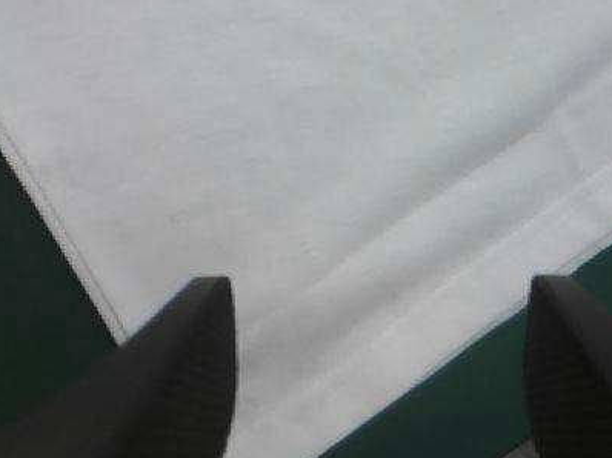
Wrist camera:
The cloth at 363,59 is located 14 cm from the end effector's fingertips.
